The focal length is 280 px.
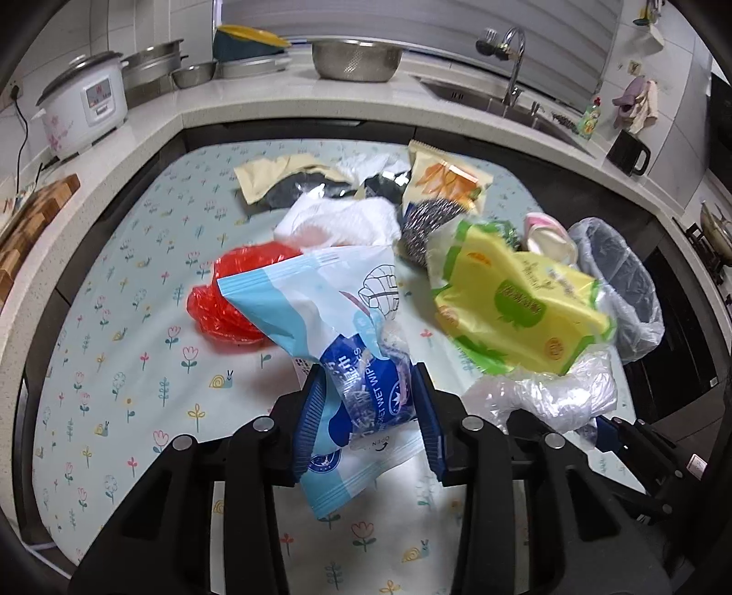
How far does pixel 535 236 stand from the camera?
25.3cm

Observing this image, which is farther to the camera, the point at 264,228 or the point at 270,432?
the point at 264,228

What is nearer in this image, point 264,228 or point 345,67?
point 264,228

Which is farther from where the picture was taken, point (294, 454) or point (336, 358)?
point (336, 358)

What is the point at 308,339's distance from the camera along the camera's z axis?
10.1cm

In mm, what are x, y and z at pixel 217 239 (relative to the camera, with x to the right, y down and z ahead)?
(-168, -65, 280)

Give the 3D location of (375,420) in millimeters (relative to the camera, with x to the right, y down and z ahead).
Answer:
(3, 49, 103)

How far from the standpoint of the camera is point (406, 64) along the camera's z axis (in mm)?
762

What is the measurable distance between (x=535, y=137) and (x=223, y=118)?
691 mm

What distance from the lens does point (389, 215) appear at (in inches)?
10.16

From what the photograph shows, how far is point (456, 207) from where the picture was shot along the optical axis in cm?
25.7

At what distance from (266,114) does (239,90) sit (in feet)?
0.572

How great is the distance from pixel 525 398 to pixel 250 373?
0.614 feet

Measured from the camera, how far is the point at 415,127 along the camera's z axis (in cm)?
49.6

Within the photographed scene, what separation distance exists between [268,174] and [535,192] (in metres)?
0.657

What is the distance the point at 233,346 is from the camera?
20.9cm

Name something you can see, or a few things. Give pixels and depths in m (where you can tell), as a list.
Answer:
- flowered tablecloth [137,366]: 0.182 m
- rice cooker [82,109]
- steel scourer [425,228]

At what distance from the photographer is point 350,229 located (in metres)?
0.221
